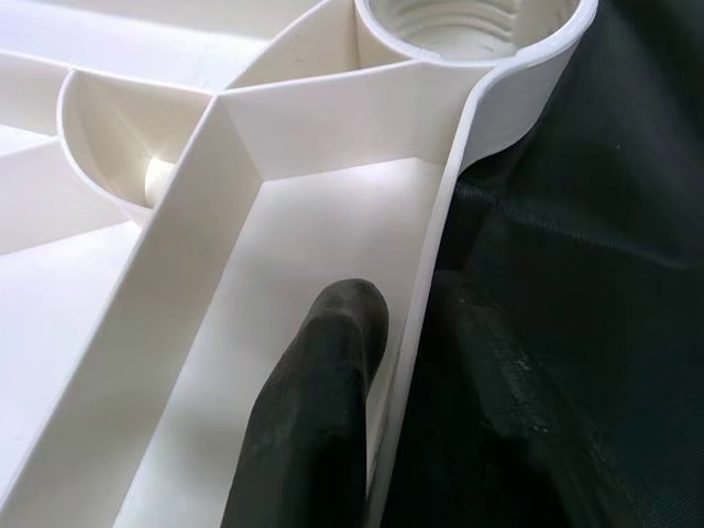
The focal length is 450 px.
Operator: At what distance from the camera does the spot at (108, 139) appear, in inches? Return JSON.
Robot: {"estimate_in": 5.1}
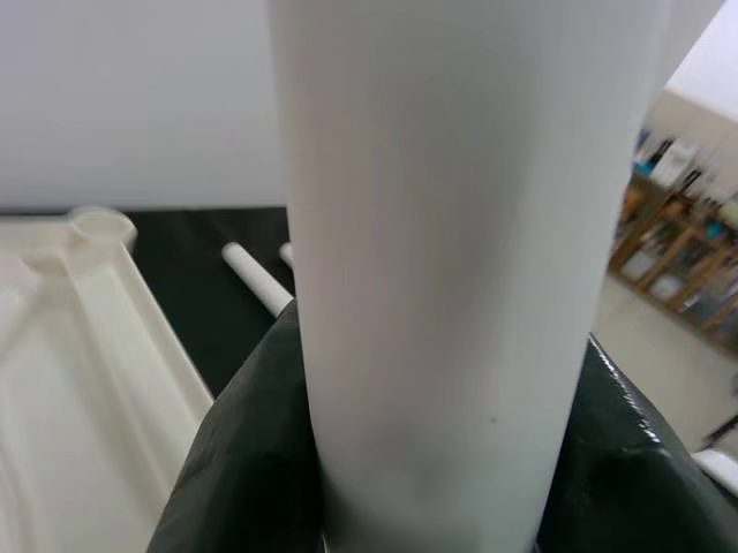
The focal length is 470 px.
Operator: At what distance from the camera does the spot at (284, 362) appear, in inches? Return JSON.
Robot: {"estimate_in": 2.6}
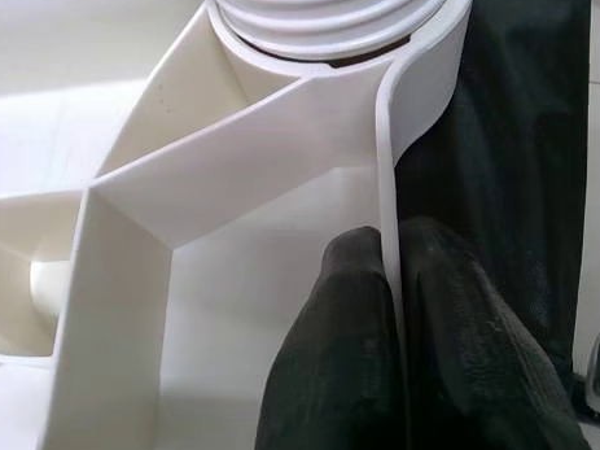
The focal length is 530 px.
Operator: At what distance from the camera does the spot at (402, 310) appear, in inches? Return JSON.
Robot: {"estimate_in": 3.0}
